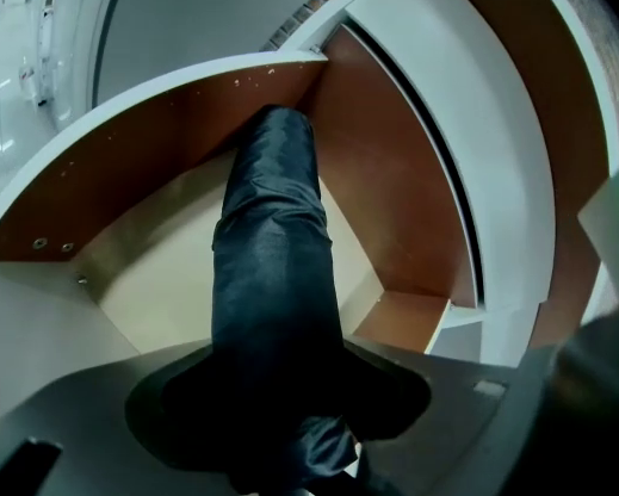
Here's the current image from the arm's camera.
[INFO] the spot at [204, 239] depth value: 0.147 m.
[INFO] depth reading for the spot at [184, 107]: 0.071 m.
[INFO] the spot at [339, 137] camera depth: 0.164 m.
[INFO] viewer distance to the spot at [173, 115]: 0.070 m.
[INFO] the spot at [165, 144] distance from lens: 0.086 m.
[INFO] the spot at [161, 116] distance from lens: 0.064 m.
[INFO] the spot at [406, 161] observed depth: 0.138 m.
